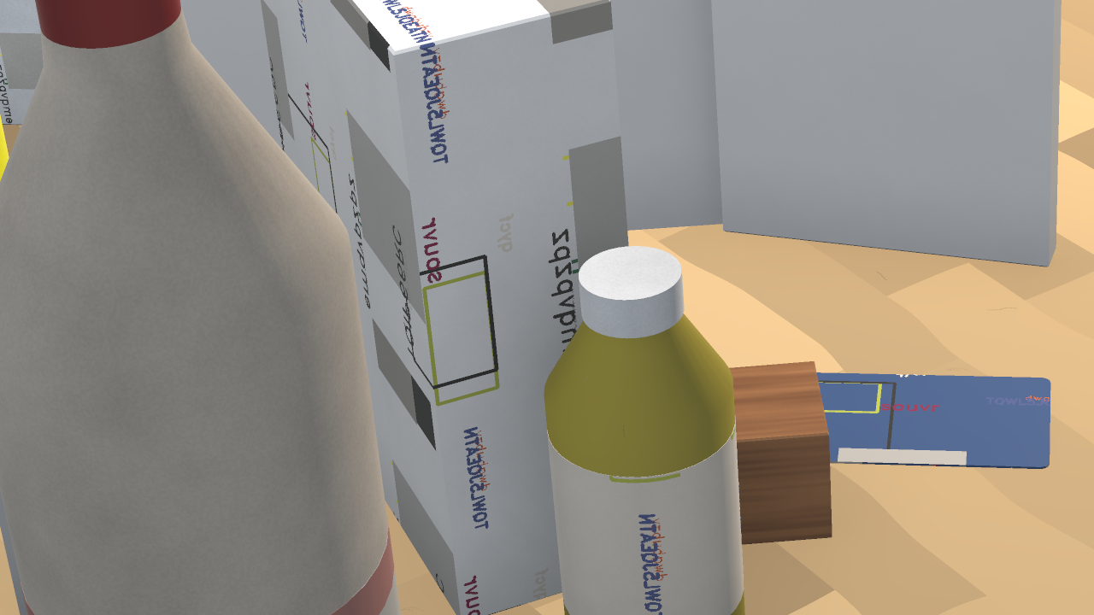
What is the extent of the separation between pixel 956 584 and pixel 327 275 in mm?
336

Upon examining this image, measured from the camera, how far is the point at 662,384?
2.632 feet

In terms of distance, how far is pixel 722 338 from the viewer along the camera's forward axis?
3.317 ft

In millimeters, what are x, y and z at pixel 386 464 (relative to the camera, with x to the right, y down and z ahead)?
(-53, 52, 923)

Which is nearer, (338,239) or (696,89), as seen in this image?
(338,239)

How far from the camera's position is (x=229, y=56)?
1.042 meters

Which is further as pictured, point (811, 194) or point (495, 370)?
point (811, 194)

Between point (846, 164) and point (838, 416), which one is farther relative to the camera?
point (846, 164)

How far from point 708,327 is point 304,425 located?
42.3 cm

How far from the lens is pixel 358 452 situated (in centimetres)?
63.3

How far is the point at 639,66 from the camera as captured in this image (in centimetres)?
104.5

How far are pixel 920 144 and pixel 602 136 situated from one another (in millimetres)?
241

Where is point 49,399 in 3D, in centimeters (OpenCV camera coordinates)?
(-10.6, 2.0, 59.5)

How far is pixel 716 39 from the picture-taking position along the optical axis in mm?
1027

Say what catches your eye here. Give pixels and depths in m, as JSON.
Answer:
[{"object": "bottle", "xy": [644, 449], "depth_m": 0.804}]

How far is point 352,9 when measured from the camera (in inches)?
31.69

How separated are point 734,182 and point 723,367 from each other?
0.802 ft

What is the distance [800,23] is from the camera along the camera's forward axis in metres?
1.012
